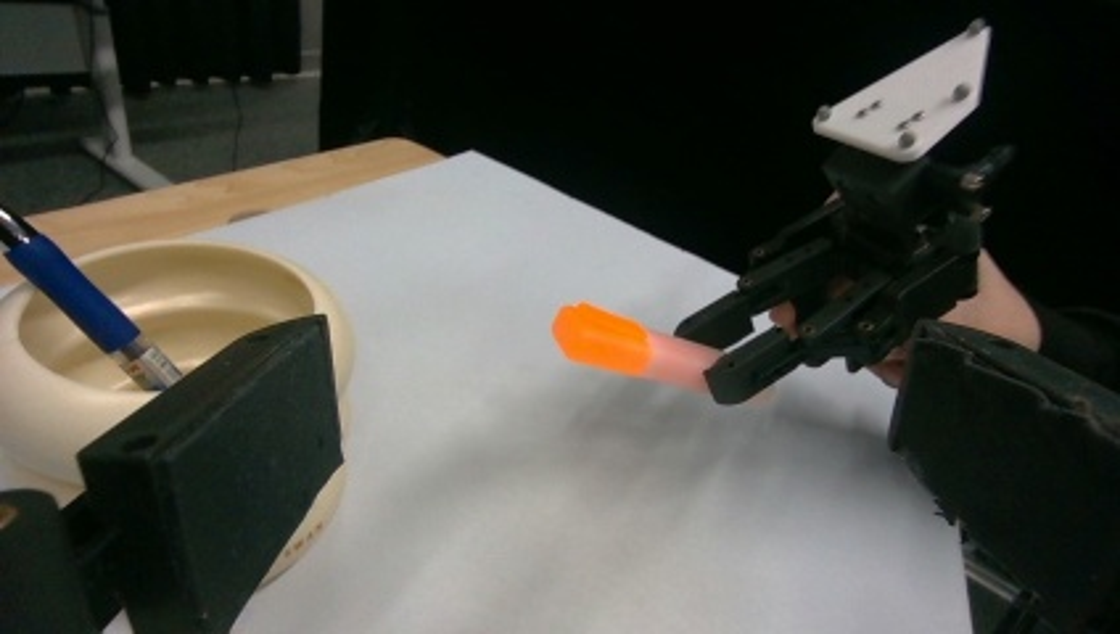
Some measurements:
(1) If the image centre were the origin and the x-axis pointed right, would the holder seen at (x=199, y=318)'s x value be negative or positive?
Solution: Negative.
(2) Looking from the camera, on which side of the highlighter seen at (x=630, y=347) would you find the pen seen at (x=80, y=302), right or left?
Solution: Left.
(3) Someone sees this photo reflected in a mirror. Which half, left or right, should they look at to find the part of the holder seen at (x=199, y=318)?
Solution: Right.
